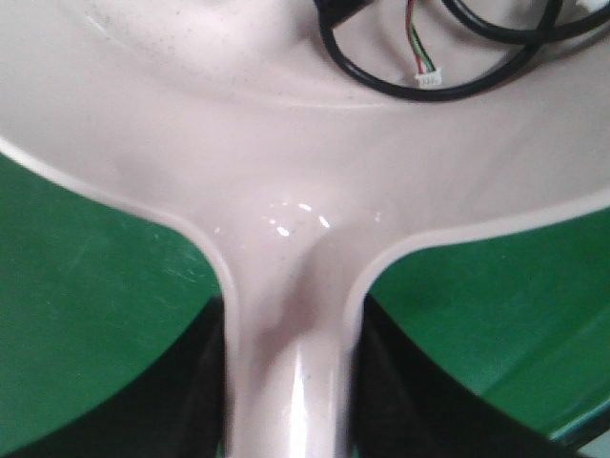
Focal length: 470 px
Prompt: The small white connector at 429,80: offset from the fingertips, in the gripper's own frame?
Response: right by 0.042 m, up by 0.055 m, forward by 0.047 m

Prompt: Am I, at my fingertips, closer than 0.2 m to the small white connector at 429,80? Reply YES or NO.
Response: YES

